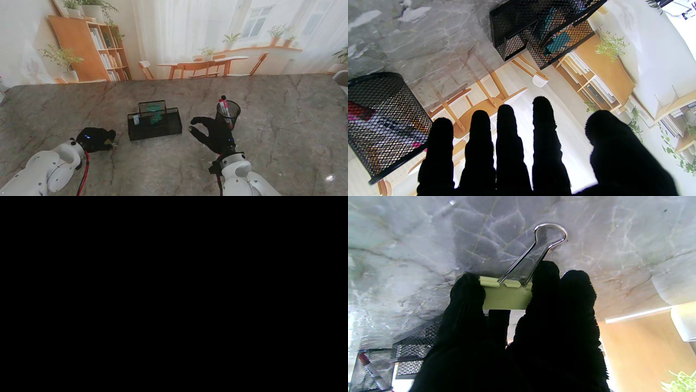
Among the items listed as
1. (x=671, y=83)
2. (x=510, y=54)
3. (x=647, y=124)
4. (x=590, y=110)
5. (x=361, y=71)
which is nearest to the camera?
(x=361, y=71)

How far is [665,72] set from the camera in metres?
0.652

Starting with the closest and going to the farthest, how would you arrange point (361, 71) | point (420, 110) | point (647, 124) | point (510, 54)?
point (361, 71), point (420, 110), point (510, 54), point (647, 124)

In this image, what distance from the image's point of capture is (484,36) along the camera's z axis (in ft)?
0.813

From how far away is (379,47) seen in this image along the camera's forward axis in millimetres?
134

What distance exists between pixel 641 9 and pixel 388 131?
37.84 inches

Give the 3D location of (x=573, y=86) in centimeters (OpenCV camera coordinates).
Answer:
(17.5, -4.0, 53.6)

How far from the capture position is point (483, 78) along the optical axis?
500mm

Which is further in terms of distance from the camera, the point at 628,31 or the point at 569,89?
the point at 628,31

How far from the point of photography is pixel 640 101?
60.6 cm

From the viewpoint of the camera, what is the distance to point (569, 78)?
0.543 m

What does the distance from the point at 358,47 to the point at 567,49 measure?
26.3 centimetres

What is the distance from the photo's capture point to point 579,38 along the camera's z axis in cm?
27.0

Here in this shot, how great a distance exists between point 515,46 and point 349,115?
23.2cm

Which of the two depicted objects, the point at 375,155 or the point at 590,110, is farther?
the point at 590,110

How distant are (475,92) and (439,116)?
12.7 cm

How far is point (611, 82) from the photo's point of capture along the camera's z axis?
57.2 cm

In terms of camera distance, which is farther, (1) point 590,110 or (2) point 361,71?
(1) point 590,110

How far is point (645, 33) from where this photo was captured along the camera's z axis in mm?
674

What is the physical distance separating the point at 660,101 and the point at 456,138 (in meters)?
0.769

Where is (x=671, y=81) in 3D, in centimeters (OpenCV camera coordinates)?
(61.7, -6.6, 65.0)

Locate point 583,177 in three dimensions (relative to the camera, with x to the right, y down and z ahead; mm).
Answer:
(176, 229, 449)

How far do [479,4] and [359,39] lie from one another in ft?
0.371
